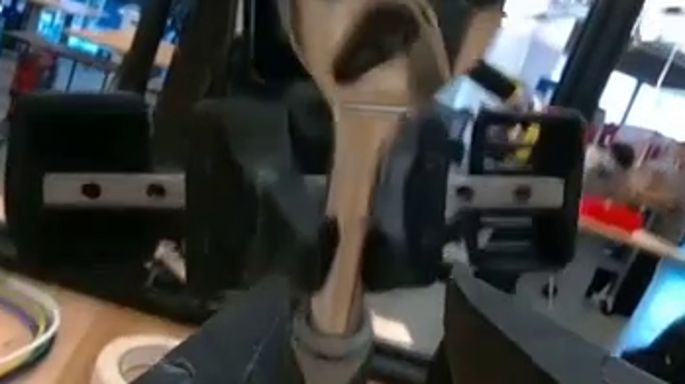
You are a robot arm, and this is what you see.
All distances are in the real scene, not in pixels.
### Tell me the distance between point (236, 265) and point (346, 369). Roughly is fine.
5cm

### What distance is point (91, 345) from the camera at?
1. 53cm
2. 29cm
3. 98cm
4. 16cm
1

### Estimate the camera's range to point (236, 265).
1. 35cm
2. 18cm
2

### What depth would a depth sensor at the camera report for point (130, 283)?
1. 14cm
2. 63cm
3. 30cm
2

### Is point (525, 208) or point (346, 369) the nearer one?
1. point (525, 208)
2. point (346, 369)
2

### How far is point (358, 320) from where the picture was taken?
1. 10cm
2. 14cm
2

### Where along the depth axis is point (358, 144), counting from the camera?
1. 11cm
2. 20cm
1

### Point (358, 144) is how far from point (91, 345)?
1. 180cm
2. 94cm
3. 26cm
4. 49cm
4

